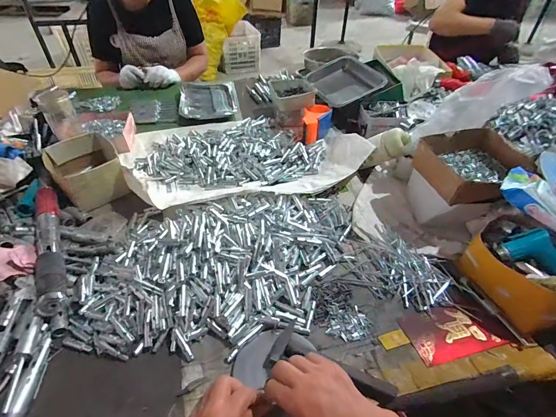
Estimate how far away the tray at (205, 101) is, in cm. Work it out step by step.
Endpoints: (178, 105), (238, 104)
Physical size ≈ 21.0 cm
Apparent size = sqrt((238 - 178)^2 + (105 - 104)^2) = 60 px
Focal length ≈ 320 px
Depth = focal length * physical size / apparent size = 320 * 21.0 / 60 = 112.0 cm
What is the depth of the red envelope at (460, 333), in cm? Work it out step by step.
Endpoints: (398, 321), (509, 342)
Physical size ≈ 18.0 cm
Apparent size = sqrt((509 - 398)^2 + (342 - 321)^2) = 113 px
Depth = focal length * physical size / apparent size = 320 * 18.0 / 113 = 51.0 cm
